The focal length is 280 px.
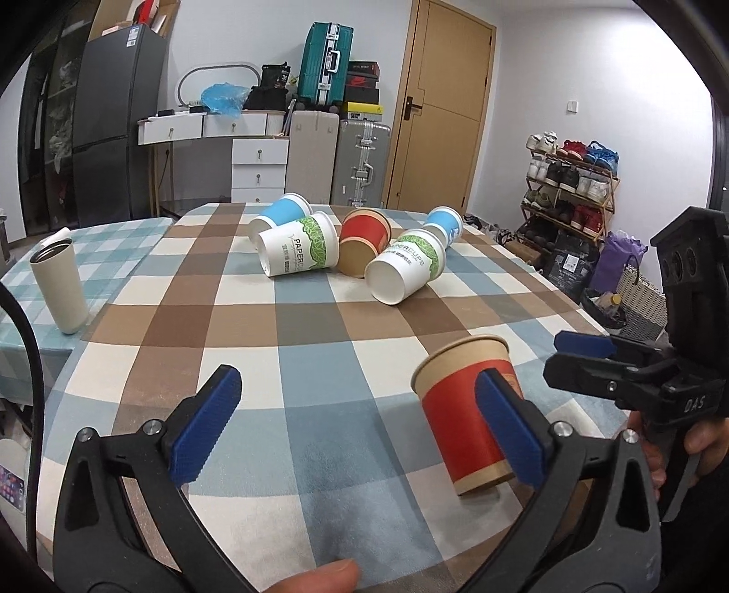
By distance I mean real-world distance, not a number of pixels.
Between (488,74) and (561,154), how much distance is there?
1.62 metres

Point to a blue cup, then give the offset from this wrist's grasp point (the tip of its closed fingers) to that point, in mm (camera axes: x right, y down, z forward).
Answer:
[280, 214], offset (-117, -148, 268)

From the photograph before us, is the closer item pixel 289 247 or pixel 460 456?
pixel 460 456

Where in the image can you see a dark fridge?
(119, 122)

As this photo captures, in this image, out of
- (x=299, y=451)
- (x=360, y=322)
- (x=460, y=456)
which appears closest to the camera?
(x=460, y=456)

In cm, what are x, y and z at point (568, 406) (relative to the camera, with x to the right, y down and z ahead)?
(21.6, 12.0, 20.9)

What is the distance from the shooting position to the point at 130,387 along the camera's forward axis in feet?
0.56

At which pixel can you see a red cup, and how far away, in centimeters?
(364, 241), 35.2 centimeters

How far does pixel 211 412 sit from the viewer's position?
0.08 meters

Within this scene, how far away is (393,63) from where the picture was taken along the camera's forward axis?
191.5cm

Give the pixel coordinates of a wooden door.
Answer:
(442, 114)

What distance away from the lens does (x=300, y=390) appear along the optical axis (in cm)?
21.0

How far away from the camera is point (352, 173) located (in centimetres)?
172.0

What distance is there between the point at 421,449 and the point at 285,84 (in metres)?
1.97

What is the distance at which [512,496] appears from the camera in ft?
0.45

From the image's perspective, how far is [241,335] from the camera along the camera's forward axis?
0.829 ft

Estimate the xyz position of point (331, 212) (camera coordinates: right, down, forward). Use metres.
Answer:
(-0.065, -0.180, 0.642)

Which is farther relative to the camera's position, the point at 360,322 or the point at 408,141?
the point at 408,141

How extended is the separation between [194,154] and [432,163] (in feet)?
7.15

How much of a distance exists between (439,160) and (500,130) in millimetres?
812

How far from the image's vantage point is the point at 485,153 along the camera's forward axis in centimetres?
258.2

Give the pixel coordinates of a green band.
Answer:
(314, 237)

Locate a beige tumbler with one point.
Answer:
[59,284]
